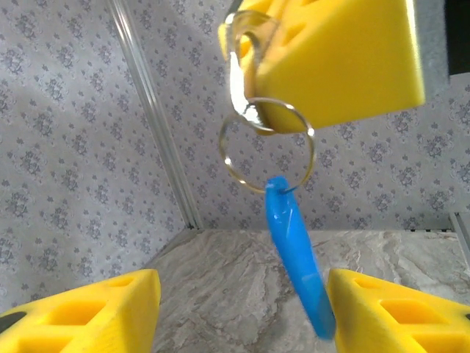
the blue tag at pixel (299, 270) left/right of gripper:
right
